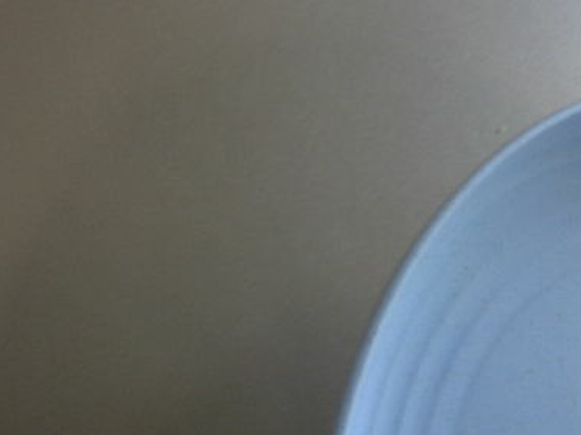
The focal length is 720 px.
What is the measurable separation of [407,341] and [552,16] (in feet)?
0.58

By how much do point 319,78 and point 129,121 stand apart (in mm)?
69

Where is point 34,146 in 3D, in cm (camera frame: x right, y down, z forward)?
(-7.7, -2.1, 21.5)

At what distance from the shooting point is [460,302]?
189 mm

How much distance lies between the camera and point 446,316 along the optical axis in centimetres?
18.7

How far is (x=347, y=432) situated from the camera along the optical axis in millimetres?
172

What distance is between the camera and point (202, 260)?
232 mm

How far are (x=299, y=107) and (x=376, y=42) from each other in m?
0.04

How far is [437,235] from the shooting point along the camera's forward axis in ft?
0.58

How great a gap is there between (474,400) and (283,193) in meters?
0.09

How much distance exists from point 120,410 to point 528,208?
13.1cm

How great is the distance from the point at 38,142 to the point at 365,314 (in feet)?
0.40

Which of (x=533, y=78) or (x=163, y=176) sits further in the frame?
(x=533, y=78)

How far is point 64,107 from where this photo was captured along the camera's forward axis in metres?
0.22

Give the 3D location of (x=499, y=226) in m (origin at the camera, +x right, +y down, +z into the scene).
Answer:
(0.054, 0.002, 0.188)

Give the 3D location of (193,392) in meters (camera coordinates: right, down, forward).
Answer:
(-0.030, 0.054, 0.227)

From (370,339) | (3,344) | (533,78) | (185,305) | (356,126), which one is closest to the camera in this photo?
(370,339)

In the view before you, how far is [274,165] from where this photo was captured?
24.4cm

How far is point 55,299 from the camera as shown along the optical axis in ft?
0.70

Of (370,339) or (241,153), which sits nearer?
(370,339)

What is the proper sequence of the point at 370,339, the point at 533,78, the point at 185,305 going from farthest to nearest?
the point at 533,78, the point at 185,305, the point at 370,339

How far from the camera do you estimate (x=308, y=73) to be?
0.822 ft

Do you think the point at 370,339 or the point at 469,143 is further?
the point at 469,143
